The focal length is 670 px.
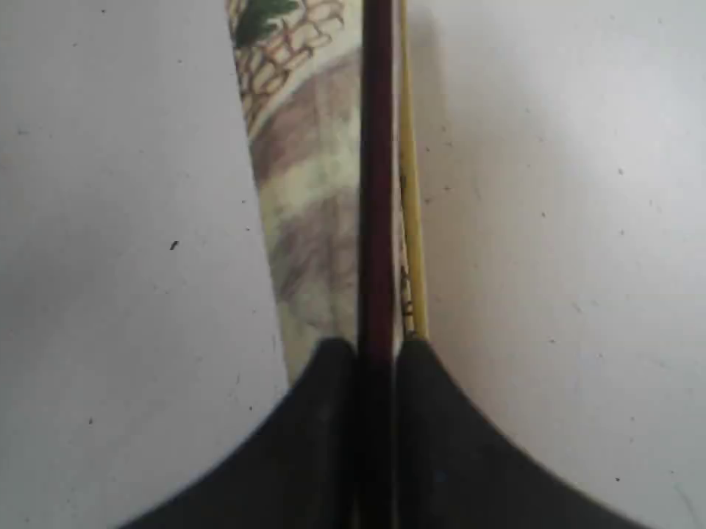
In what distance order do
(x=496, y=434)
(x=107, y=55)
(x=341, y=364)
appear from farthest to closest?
(x=107, y=55) > (x=341, y=364) > (x=496, y=434)

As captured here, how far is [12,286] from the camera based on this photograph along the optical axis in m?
0.321

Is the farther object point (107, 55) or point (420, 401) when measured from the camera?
point (107, 55)

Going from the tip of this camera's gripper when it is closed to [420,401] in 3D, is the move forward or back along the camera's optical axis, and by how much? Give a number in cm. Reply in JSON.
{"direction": "back", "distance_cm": 2.8}

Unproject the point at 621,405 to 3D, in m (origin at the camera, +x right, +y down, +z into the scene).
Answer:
(0.070, 0.036, 0.174)

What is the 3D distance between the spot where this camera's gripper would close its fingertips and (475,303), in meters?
0.088

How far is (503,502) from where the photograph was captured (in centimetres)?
6.6

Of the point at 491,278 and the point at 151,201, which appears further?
the point at 151,201

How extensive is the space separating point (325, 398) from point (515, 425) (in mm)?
108

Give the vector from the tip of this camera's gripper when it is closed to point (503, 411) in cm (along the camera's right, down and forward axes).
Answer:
(3.9, 1.9, 6.6)

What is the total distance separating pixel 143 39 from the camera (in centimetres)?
32.3

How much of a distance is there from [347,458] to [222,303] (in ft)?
0.522

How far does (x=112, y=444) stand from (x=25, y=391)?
0.061 meters

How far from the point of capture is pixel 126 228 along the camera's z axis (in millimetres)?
291

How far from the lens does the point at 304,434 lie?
0.271 ft

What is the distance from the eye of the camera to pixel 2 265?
32.9 centimetres

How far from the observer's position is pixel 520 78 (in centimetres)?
21.5

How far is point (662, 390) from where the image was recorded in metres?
0.170

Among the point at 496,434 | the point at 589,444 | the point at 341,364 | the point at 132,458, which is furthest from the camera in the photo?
the point at 132,458

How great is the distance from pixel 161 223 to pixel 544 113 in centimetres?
16.2

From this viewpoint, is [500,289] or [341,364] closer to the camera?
[341,364]

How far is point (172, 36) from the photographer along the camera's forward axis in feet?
1.025

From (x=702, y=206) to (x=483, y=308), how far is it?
66 mm

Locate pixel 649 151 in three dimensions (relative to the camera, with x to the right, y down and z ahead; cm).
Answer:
(8.5, -3.3, 18.8)

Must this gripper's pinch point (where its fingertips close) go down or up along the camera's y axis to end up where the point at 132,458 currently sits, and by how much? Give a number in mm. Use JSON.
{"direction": "down", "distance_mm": 49}

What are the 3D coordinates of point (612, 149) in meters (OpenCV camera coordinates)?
(0.077, -0.034, 0.194)

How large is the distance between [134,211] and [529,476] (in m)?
0.251
